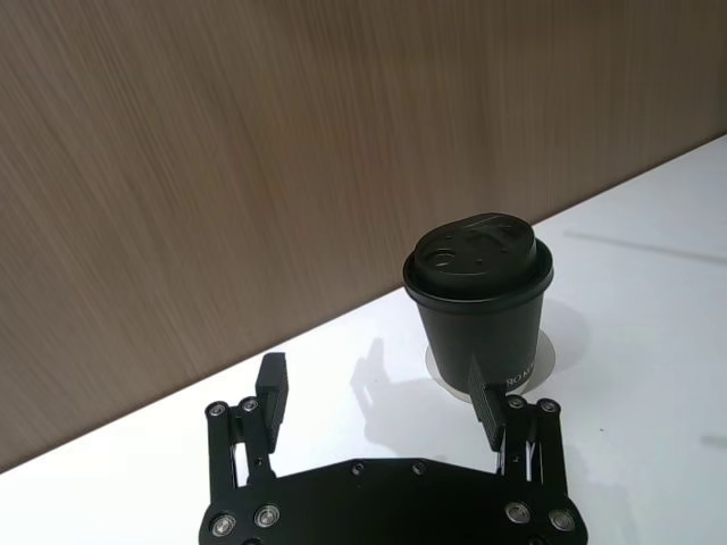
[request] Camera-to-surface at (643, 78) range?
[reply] 49.9cm or so.
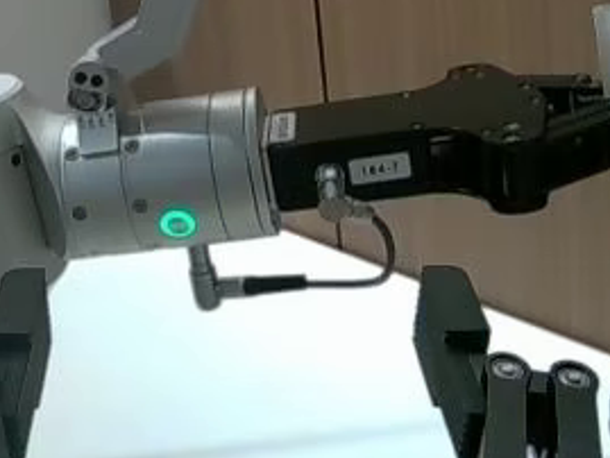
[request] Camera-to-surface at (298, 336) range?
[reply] 65.8cm or so.
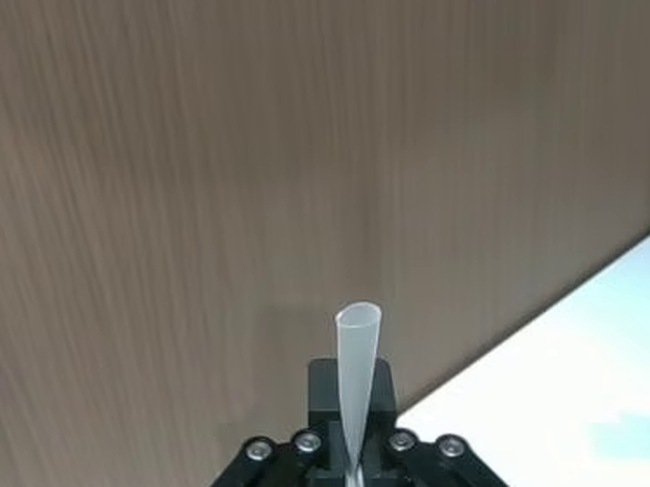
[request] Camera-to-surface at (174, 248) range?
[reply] 31.7cm or so.
